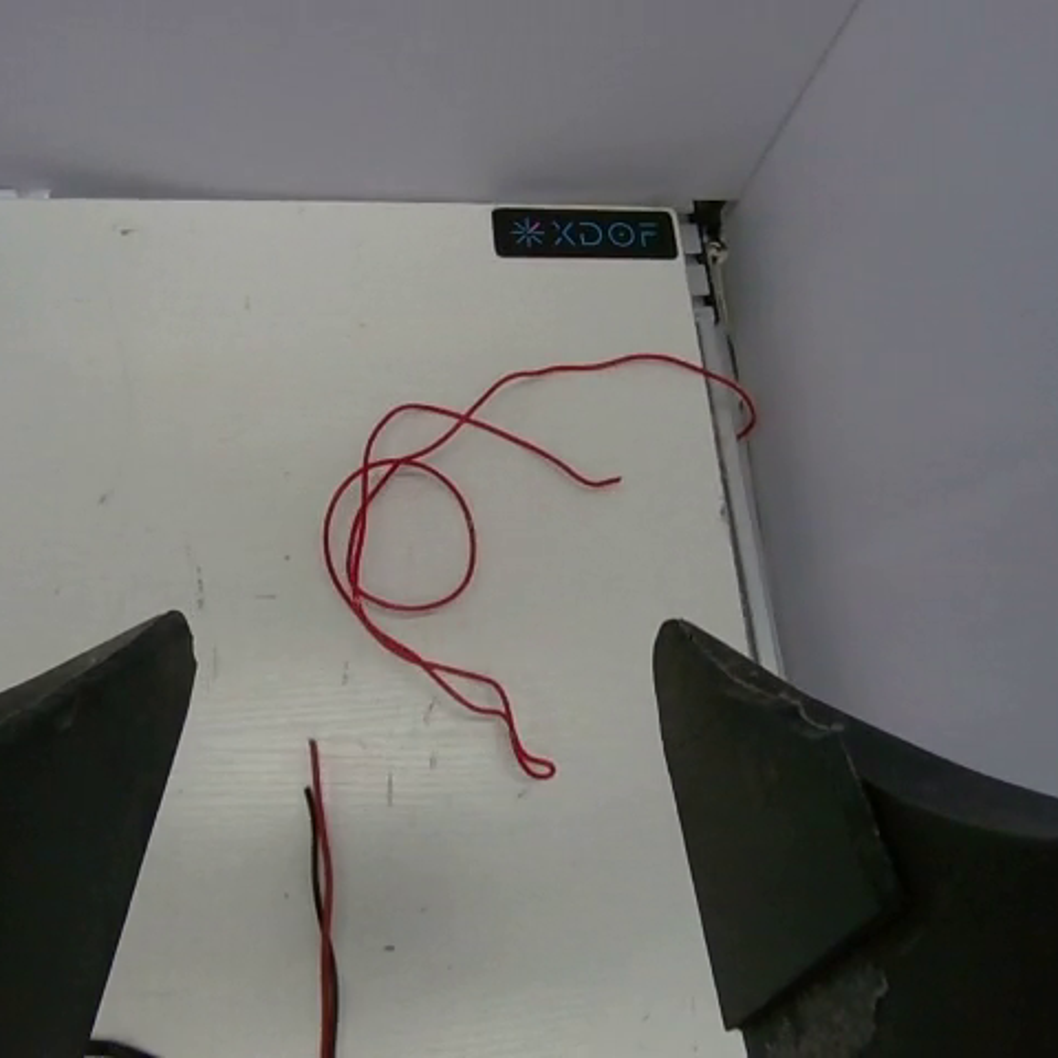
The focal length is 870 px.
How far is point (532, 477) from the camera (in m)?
0.462
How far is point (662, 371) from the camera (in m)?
0.489
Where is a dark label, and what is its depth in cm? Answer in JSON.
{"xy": [527, 232], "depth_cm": 50.7}
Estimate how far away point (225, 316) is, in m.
0.471
